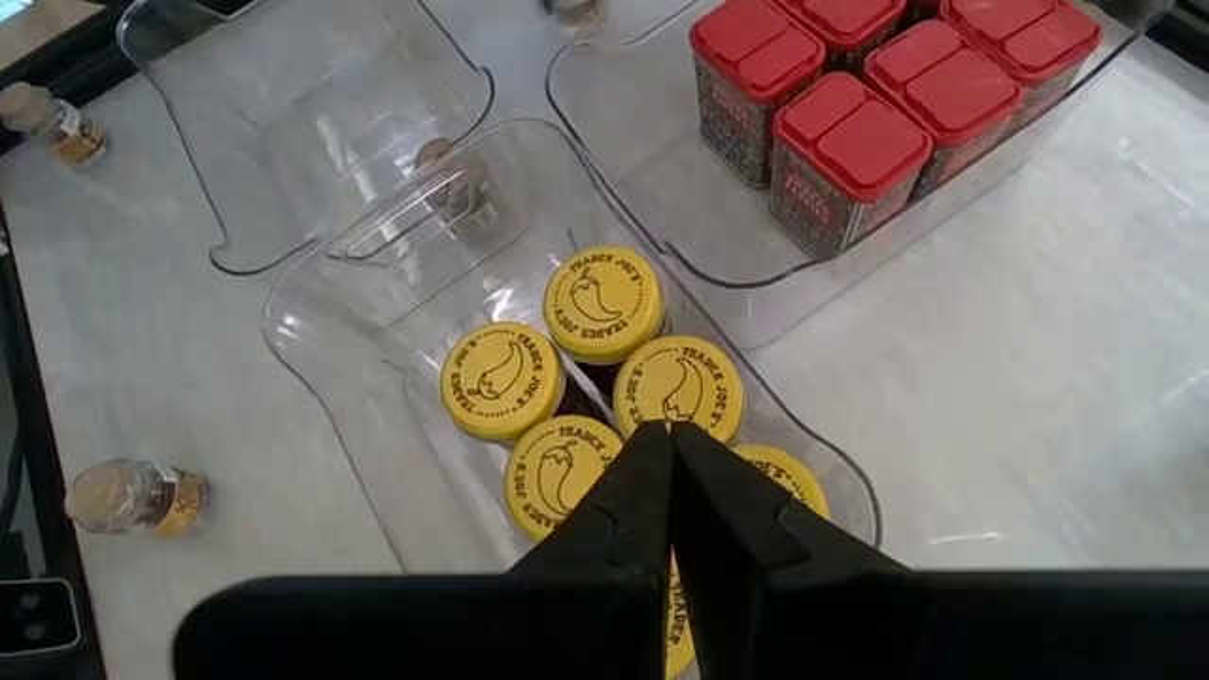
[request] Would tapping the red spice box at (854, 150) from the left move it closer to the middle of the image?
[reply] no
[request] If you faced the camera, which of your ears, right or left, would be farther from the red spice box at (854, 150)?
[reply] right
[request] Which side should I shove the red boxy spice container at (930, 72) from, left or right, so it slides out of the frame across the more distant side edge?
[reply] right
